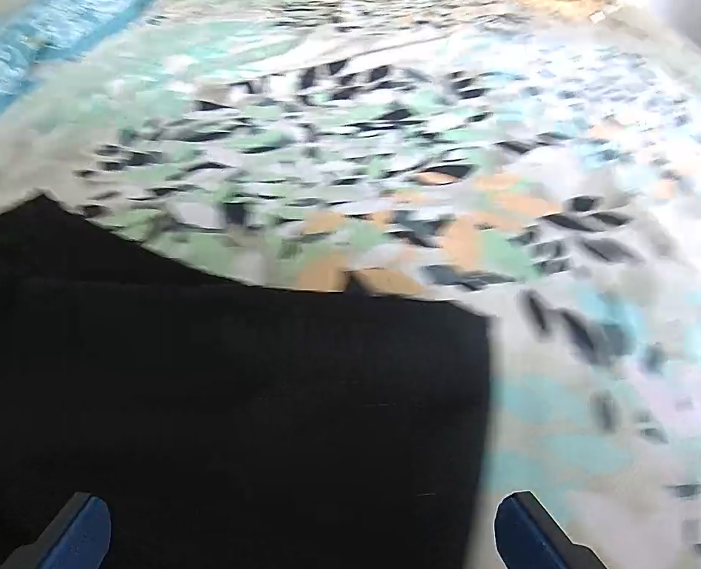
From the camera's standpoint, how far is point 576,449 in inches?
7.12

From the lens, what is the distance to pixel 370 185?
0.332 m

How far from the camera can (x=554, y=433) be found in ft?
0.617

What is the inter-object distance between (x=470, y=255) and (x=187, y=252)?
7.02 inches

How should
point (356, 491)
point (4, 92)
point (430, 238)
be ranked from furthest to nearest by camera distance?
point (4, 92) → point (430, 238) → point (356, 491)

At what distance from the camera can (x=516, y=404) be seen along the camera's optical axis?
20.0 cm

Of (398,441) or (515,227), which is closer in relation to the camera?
(398,441)

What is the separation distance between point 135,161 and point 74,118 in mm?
205

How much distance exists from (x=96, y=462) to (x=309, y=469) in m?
0.098

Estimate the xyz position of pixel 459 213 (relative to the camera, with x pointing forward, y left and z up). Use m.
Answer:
(0.306, -0.074, 0.050)

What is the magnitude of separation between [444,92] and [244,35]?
0.373 metres

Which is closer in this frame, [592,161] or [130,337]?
[130,337]

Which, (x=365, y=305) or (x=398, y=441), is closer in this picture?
(x=398, y=441)

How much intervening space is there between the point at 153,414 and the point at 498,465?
0.155 m

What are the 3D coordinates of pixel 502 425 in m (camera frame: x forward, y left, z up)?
(0.193, -0.070, -0.061)

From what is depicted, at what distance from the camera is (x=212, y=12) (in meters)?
0.787

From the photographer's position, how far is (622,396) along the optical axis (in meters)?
0.200

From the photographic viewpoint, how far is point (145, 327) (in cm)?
21.4

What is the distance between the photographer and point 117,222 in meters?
0.316

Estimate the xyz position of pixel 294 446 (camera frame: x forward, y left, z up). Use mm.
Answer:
(174, 22, -65)

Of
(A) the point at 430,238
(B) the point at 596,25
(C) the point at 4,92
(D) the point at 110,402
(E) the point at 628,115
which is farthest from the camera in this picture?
(B) the point at 596,25

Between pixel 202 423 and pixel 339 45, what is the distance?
1.769ft

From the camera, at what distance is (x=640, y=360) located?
21.6cm
